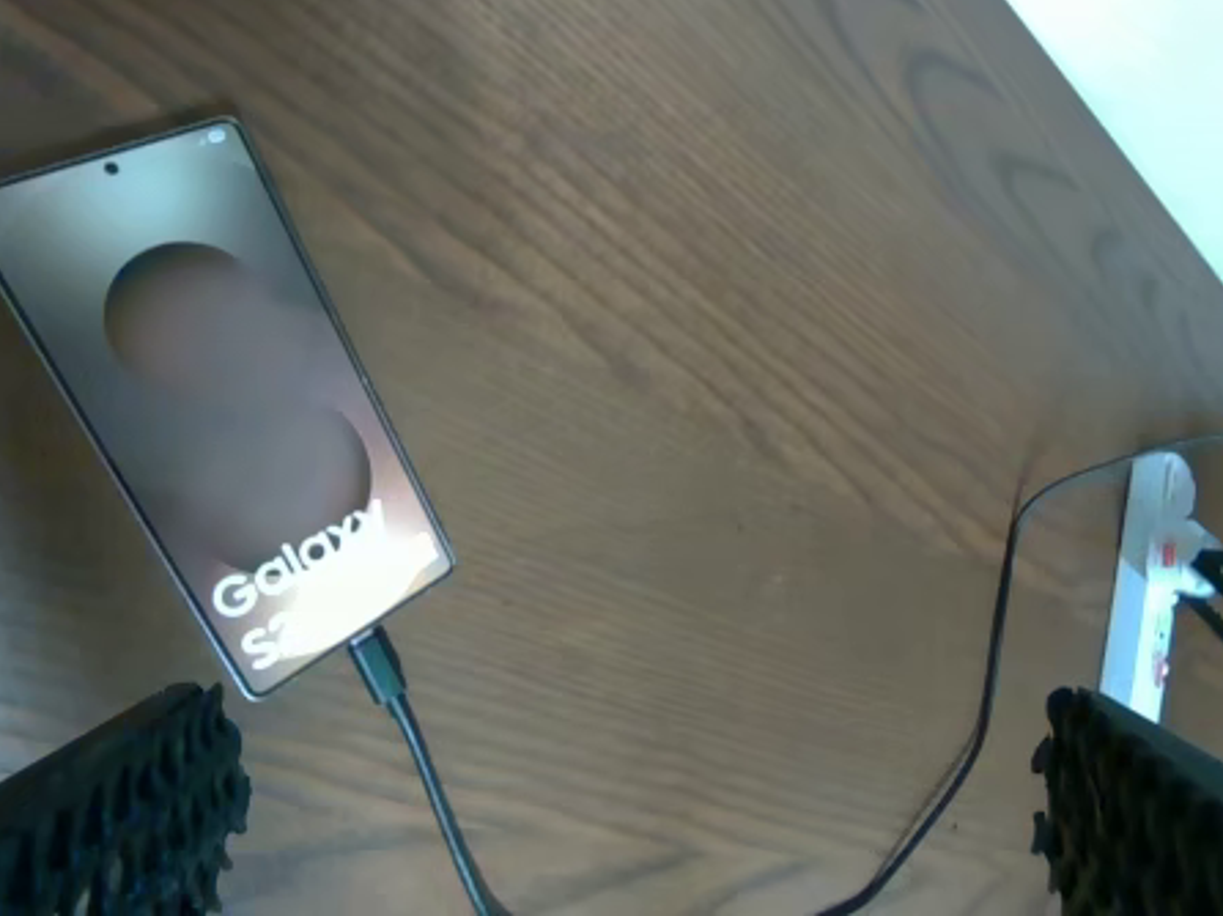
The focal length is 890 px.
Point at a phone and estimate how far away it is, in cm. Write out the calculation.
Location: (135, 242)
Edge pixels: (89, 157), (370, 625)
Apparent span = sqrt((370 - 89)^2 + (625 - 157)^2) = 546 px
Physical span: about 15.8 cm
Distance from the camera = focal length * physical span / apparent span = 890 * 15.8 / 546 = 25.8 cm
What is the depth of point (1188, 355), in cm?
77.5
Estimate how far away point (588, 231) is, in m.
0.36
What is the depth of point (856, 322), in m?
0.47
